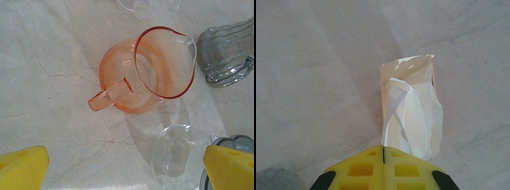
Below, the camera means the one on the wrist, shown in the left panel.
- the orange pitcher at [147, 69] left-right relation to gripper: right
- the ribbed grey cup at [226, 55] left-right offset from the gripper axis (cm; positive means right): 16
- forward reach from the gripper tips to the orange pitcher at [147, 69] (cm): 17
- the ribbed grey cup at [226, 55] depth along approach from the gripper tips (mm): 172
